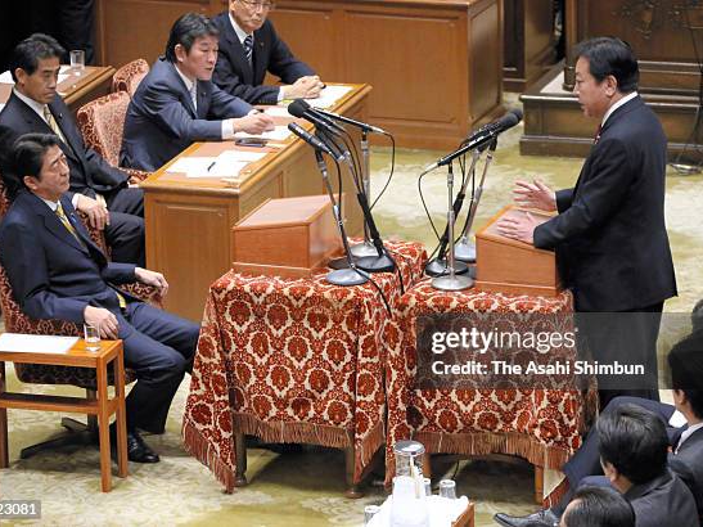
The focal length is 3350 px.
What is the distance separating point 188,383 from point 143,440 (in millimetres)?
1199

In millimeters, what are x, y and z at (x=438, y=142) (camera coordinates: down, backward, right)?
(-731, -20188, 526)

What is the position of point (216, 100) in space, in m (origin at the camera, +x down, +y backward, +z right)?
(-0.76, -15.72, -0.63)

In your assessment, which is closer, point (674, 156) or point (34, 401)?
point (34, 401)

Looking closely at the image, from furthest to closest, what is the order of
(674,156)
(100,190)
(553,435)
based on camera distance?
1. (674,156)
2. (100,190)
3. (553,435)

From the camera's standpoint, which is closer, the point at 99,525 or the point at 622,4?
the point at 99,525

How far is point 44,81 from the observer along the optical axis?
46.7ft

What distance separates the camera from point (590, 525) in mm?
7981

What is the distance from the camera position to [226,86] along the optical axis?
16468 millimetres

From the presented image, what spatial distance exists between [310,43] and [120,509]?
8718mm

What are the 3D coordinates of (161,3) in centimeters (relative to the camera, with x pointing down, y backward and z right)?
(-162, -2083, -118)

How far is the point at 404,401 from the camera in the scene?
11539 millimetres

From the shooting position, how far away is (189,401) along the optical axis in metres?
12.0

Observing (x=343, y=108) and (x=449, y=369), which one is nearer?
(x=449, y=369)

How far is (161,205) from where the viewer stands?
14.2m

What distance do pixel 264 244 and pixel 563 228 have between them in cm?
112

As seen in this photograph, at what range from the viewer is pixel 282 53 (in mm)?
17109

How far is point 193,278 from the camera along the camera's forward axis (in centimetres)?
1435

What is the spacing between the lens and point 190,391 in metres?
12.0

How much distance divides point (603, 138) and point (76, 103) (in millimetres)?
6008

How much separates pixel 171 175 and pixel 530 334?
10.8ft

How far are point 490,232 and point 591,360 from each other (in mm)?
595

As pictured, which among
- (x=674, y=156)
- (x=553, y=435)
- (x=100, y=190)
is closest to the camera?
(x=553, y=435)
